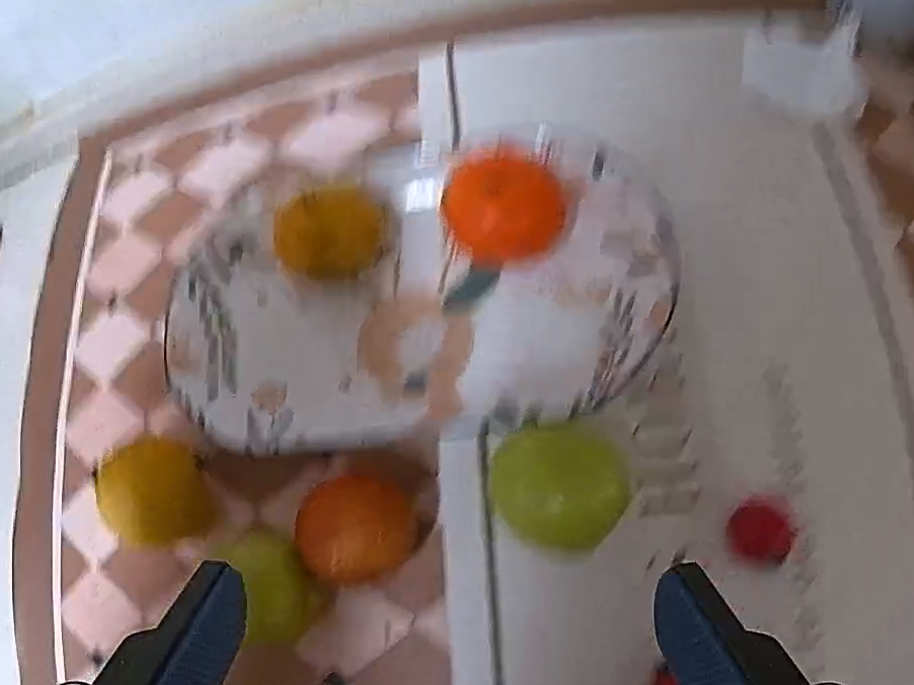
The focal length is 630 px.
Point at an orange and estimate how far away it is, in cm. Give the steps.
Location: (505, 207)
Endpoints: (445, 223), (562, 184)
Apparent size = sqrt((562 - 445)**2 + (223 - 184)**2) = 123 px
Actual size ~ 5.8 cm
Depth = focal length * actual size / apparent size = 630 * 5.8 / 123 = 29.7 cm
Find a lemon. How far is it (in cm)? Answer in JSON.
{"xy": [150, 490], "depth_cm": 28.0}
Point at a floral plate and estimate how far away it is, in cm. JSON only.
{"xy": [280, 362], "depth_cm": 32.9}
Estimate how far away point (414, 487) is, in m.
0.303
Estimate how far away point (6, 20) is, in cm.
30.9
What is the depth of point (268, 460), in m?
0.325
